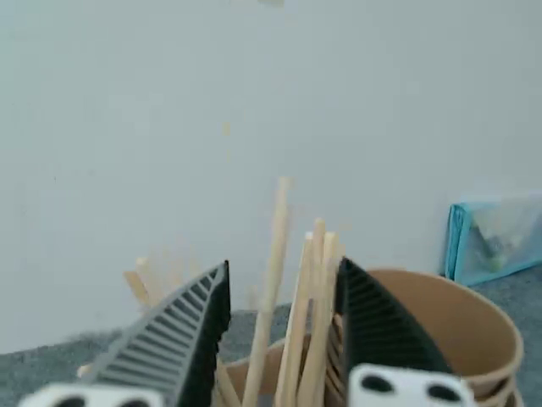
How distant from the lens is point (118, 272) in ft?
1.24

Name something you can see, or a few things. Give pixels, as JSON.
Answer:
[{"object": "upright chopstick", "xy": [274, 253]}]

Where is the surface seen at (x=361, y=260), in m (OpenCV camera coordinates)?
(0.116, 0.071, 0.457)

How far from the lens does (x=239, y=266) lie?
41.2 cm

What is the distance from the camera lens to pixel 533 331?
39.5 cm

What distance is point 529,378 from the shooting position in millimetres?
341

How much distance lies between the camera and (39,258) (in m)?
0.34

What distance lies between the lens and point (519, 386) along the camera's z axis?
33.2 centimetres

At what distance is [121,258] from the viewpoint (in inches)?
14.70

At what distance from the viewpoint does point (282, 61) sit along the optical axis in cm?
33.5
